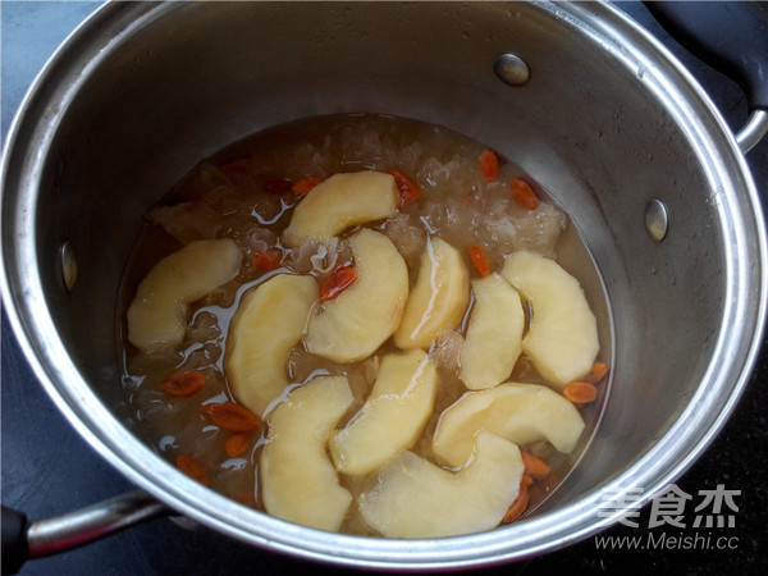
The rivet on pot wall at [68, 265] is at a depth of 373 mm.
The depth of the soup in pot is 398 mm.
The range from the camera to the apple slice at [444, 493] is 365 mm.
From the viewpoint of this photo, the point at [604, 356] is 420 mm away.
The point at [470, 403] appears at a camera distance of 387 mm.
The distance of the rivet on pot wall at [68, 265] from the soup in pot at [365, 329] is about 110 mm.
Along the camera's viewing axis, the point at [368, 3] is 408 mm out.
